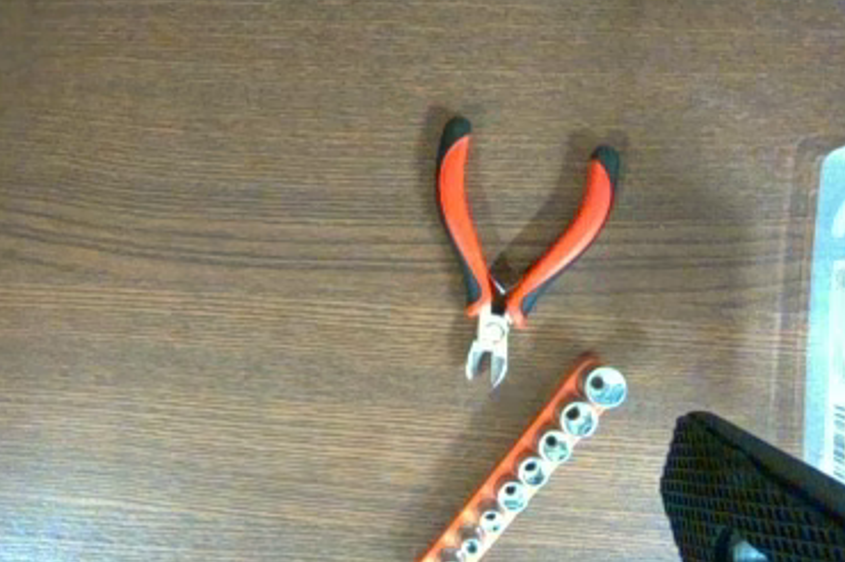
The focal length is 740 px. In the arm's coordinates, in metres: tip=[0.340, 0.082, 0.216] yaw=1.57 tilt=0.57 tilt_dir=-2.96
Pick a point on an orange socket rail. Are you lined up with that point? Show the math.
Orange socket rail: at (594, 387)
Going straight down, the gripper lands at: (376, 327)
Offset right in the image ≈ 0.089 m
Offset up in the image ≈ -0.022 m
Image right, in the arm's axes = (cos(yaw), sin(yaw)) = (cos(1.57), sin(1.57)) = (0.001, 1.000)
Image up, in the arm's axes = (-sin(yaw), cos(yaw)) = (-1.000, 0.001)
Move = offset right · image right + offset up · image up = 0.089 · (0.001, 1.000) + (-0.022) · (-1.000, 0.001) = (0.022, 0.089) m
New position = tip + move = (0.340, 0.082) + (0.022, 0.089) = (0.362, 0.171) m
Distance to move = √(0.022² + 0.089²) = 0.092 m
Lined up (within 0.02 m)? 0.092 ≥ 0.02, so no
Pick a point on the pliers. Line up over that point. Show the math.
Pliers: at (503, 307)
Going straight down, the gripper lands at: (376, 327)
Offset right in the image ≈ 0.053 m
Offset up in the image ≈ 0.010 m
Image right, in the arm's axes = (cos(yaw), sin(yaw)) = (cos(1.57), sin(1.57)) = (0.001, 1.000)
Image up, in the arm's axes = (-sin(yaw), cos(yaw)) = (-1.000, 0.001)
Move = offset right · image right + offset up · image up = 0.053 · (0.001, 1.000) + 0.010 · (-1.000, 0.001) = (-0.010, 0.053) m
New position = tip + move = (0.340, 0.082) + (-0.010, 0.053) = (0.330, 0.135) m
Distance to move = √((-0.010)² + 0.053²) = 0.054 m
Lined up already (within 0.02 m)? 0.054 ≥ 0.02, so no
